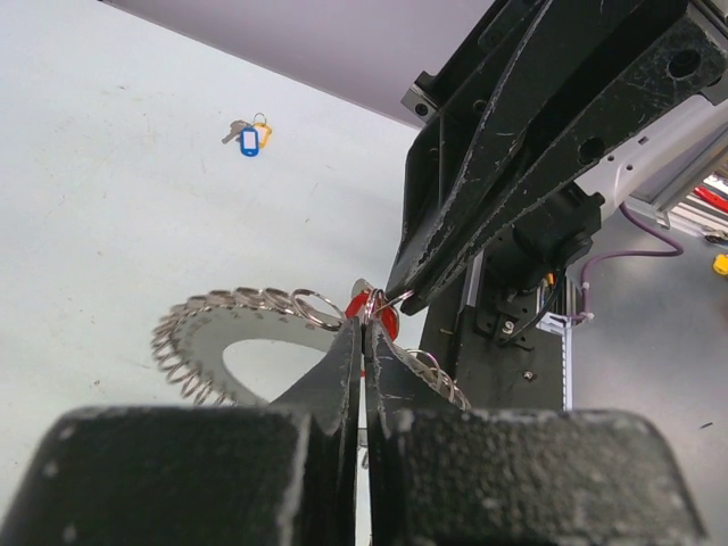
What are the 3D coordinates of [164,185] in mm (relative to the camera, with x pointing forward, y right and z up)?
(499, -230, 102)

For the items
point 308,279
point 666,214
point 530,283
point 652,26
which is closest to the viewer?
point 652,26

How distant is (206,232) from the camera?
0.475 metres

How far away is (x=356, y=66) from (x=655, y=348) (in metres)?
0.608

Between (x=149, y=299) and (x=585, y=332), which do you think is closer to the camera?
(x=149, y=299)

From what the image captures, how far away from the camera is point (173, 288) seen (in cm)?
42.4

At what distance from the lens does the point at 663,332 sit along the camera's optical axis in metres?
0.560

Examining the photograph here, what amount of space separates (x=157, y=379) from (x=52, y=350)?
3.45 inches

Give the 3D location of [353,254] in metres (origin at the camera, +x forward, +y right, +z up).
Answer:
(0.507, -0.017, 0.025)

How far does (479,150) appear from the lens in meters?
0.146

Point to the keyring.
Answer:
[245, 303]

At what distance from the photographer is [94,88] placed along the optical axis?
1.871 feet

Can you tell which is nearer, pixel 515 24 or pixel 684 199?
pixel 515 24

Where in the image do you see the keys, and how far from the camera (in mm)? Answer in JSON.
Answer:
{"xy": [250, 138], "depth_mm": 581}

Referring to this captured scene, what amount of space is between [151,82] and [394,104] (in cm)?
38.0

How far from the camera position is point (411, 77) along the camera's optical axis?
28.57 inches

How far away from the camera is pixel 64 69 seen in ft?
1.892

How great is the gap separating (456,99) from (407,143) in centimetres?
51.8

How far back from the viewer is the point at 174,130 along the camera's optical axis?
56.1 cm
